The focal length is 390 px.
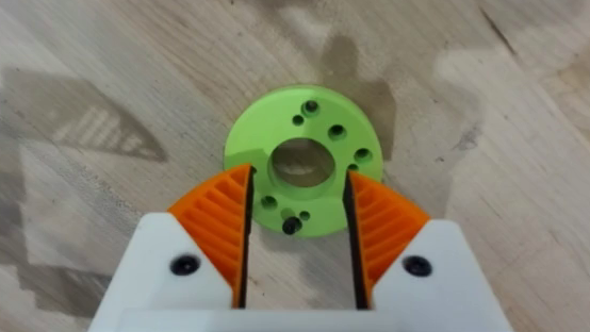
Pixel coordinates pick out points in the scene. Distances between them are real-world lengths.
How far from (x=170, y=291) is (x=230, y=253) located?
0.090ft

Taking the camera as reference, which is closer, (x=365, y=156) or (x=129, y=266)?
(x=129, y=266)

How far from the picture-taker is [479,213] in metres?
0.239

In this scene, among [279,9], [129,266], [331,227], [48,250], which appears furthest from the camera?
[48,250]

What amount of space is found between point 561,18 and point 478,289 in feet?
0.534

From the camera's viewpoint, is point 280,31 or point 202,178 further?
point 202,178

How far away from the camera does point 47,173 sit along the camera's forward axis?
0.825 ft

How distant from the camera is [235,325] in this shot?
99 millimetres

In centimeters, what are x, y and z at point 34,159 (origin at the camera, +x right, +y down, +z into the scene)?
(-16.6, -0.4, 24.8)

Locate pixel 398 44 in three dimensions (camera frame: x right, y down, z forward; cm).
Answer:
(5.5, -6.5, 20.7)

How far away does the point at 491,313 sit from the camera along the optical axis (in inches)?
4.17

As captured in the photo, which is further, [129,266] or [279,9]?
[279,9]

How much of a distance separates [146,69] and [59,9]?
0.055m

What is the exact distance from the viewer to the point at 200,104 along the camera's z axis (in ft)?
0.744

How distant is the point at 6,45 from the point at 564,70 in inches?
12.18

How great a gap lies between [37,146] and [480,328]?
260 millimetres

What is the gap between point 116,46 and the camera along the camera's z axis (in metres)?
0.218

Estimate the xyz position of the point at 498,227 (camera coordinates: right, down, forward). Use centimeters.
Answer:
(12.6, 3.8, 24.1)

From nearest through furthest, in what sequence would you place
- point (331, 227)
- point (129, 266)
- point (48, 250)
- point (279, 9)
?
point (129, 266) < point (279, 9) < point (331, 227) < point (48, 250)

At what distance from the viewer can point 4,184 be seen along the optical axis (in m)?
0.257

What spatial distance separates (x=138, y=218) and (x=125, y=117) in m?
0.069

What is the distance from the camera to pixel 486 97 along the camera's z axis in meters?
0.214

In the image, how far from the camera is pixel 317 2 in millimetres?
203
